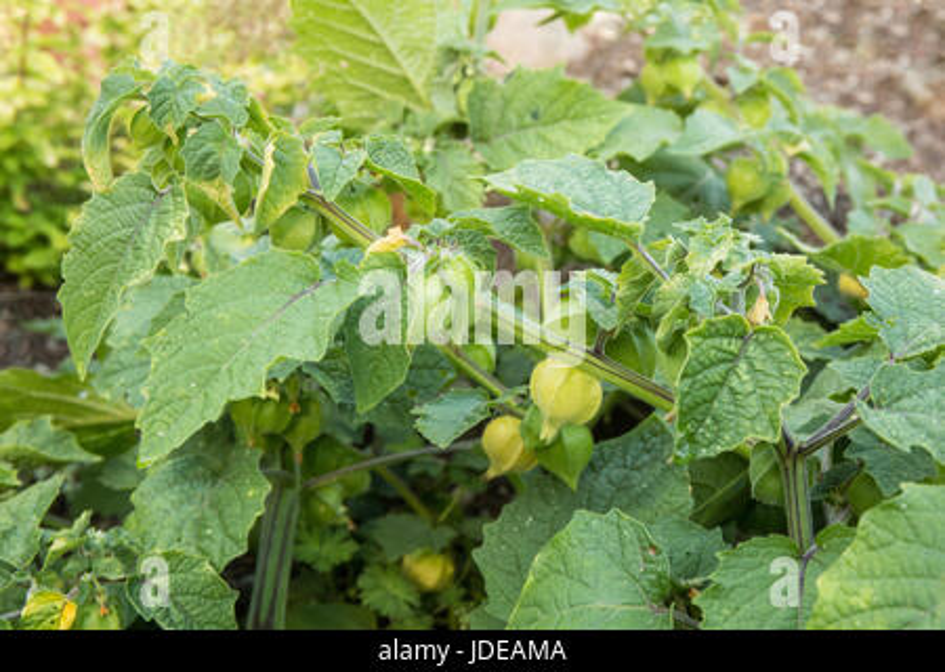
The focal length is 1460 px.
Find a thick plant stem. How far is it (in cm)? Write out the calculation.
Location: (276, 557)
Edge pixels: (263, 628), (297, 465)
Span in pixels = √((297 − 263)² + (628 − 465)²) = 167 px
Real span ≈ 7.7 cm
Distance from the camera = focal length × real span / span in pixels = 1460 × 7.7 / 167 = 67.3 cm
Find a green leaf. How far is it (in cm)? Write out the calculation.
Location: (238, 341)
Edge pixels: (139, 425), (345, 263)
Span in pixels = √((345 − 139)² + (425 − 263)²) = 262 px
Real span ≈ 9.1 cm
Distance from the camera = focal length × real span / span in pixels = 1460 × 9.1 / 262 = 50.7 cm
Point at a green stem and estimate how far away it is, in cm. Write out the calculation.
Location: (500, 316)
Edge pixels: (307, 198), (673, 404)
Span in pixels = √((673 − 307)² + (404 − 198)²) = 420 px
Real span ≈ 15.5 cm
Distance from the camera = focal length × real span / span in pixels = 1460 × 15.5 / 420 = 53.9 cm
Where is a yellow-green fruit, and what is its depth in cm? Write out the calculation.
Location: (563, 395)
Edge pixels: (547, 360), (576, 423)
Span in pixels = √((576 − 547)² + (423 − 360)²) = 69 px
Real span ≈ 2.7 cm
Distance from the camera = focal length × real span / span in pixels = 1460 × 2.7 / 69 = 57.1 cm
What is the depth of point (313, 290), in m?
0.523
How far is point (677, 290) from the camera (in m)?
0.496
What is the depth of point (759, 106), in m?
0.809
